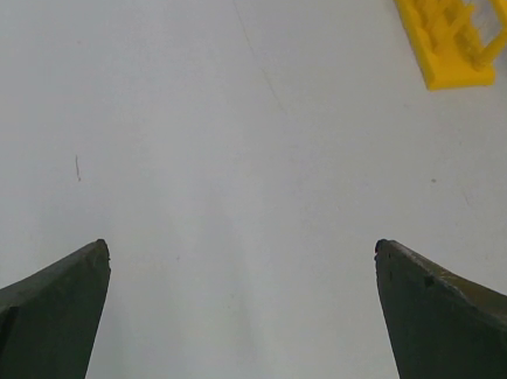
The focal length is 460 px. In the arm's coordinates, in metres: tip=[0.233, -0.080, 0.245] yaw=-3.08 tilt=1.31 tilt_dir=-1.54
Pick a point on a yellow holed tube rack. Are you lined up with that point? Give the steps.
Yellow holed tube rack: at (455, 60)
Where the gripper would land, going straight down: (216, 346)
Offset right in the picture ≈ 0.249 m
Offset up in the picture ≈ 0.293 m
Picture right, in the arm's axes = (cos(yaw), sin(yaw)) = (cos(-3.08), sin(-3.08)) = (-0.998, -0.062)
Picture up, in the arm's axes = (-sin(yaw), cos(yaw)) = (0.062, -0.998)
Move = offset right × picture right + offset up × picture up = 0.249 × (-0.998, -0.062) + 0.293 × (0.062, -0.998) = (-0.230, -0.308) m
Target = tip + move = (0.233, -0.080) + (-0.230, -0.308) = (0.003, -0.388) m
Length of the move = √((-0.230)² + (-0.308)²) = 0.384 m
Lined up (within 0.02 m)? 0.384 ≥ 0.02, so no
